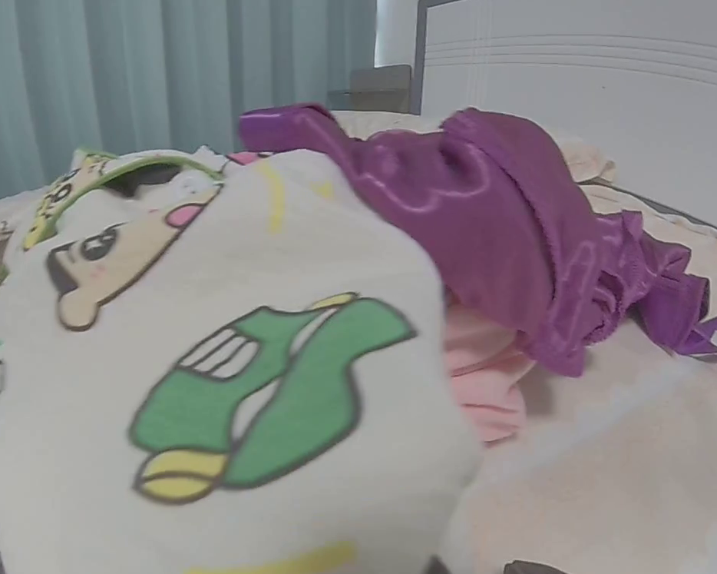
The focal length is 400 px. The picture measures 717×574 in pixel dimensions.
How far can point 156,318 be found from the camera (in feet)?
0.245

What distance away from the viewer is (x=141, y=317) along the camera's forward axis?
0.076m

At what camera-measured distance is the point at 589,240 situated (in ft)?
0.474

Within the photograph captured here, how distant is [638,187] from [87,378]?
0.821 metres

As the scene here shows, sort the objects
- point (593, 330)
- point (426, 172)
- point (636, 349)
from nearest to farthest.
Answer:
1. point (426, 172)
2. point (593, 330)
3. point (636, 349)

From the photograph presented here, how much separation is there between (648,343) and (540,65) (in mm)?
775

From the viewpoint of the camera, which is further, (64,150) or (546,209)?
(64,150)

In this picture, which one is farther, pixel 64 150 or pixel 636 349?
pixel 64 150

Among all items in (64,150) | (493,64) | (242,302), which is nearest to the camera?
(242,302)

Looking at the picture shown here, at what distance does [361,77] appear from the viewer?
1.402 metres

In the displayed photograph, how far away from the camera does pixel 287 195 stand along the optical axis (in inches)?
3.70

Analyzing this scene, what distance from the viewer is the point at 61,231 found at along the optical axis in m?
0.109

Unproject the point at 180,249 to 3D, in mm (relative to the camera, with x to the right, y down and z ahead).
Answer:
(-39, -9, 85)

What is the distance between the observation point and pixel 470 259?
10.8cm

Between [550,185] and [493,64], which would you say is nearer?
[550,185]

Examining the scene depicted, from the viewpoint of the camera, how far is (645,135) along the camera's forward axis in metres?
0.616

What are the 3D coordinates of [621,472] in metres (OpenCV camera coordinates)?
(0.106, 0.066, 0.131)

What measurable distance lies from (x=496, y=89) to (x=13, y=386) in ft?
3.456

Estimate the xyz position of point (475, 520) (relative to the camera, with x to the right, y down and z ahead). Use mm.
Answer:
(39, 71, 110)

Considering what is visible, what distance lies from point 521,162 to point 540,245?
2.6 centimetres

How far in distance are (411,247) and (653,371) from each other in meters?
0.199

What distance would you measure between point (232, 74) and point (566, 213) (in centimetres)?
138.2

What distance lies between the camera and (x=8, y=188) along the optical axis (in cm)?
98.1
